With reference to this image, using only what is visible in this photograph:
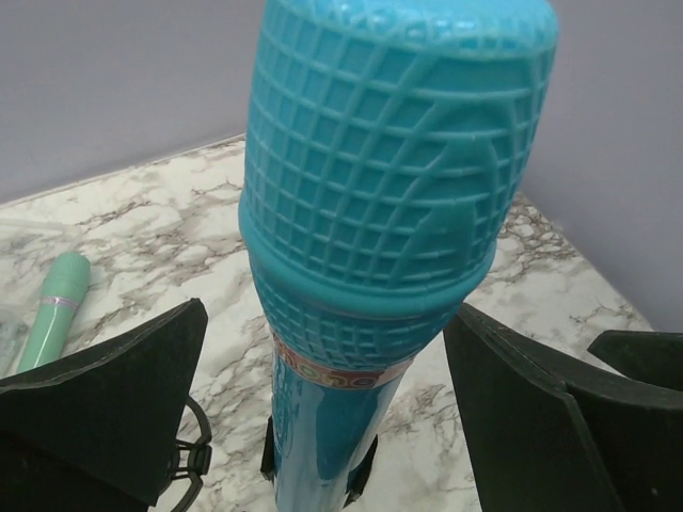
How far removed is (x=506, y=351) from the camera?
96mm

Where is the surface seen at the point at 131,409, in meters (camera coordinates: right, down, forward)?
(-0.050, 0.035, 0.097)

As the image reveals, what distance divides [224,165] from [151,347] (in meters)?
0.591

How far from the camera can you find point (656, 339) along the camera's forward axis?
0.206 m

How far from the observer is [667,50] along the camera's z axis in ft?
1.496

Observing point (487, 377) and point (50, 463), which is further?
point (487, 377)

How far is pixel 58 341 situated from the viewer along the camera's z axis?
462mm

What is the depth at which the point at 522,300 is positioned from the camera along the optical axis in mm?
560

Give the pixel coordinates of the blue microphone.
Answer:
(390, 182)

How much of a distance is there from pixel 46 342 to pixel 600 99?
0.729 m

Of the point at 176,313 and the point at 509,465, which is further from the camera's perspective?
the point at 176,313

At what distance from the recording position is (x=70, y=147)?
581mm

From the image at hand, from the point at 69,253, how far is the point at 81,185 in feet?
0.530

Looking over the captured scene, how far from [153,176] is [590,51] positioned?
630mm

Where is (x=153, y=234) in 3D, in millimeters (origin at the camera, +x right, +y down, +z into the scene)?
(-265, -37, 576)

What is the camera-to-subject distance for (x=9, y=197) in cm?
58.9

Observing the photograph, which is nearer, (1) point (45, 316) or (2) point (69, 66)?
(1) point (45, 316)

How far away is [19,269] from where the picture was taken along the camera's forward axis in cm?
53.3
